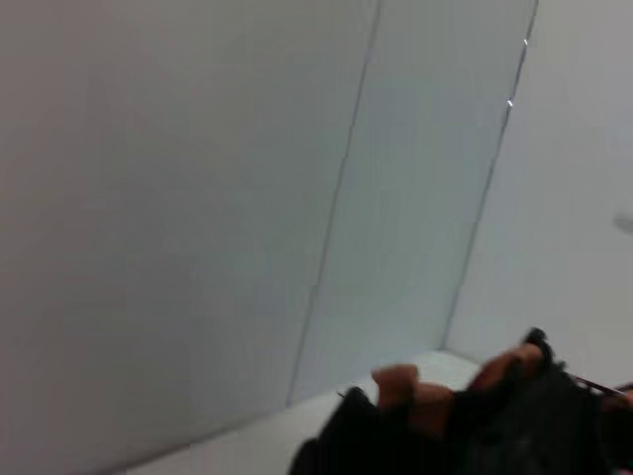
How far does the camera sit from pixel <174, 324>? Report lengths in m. The camera is 0.496 meters from pixel <174, 324>.
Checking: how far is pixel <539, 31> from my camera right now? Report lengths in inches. That's 33.8 inches.
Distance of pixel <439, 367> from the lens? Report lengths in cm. I'd estimate 92.8 centimeters.
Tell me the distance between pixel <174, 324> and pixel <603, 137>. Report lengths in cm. Straight line: 64.6 centimeters.
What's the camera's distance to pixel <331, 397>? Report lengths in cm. 72.4 centimeters from the camera.
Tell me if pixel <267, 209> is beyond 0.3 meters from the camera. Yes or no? Yes.
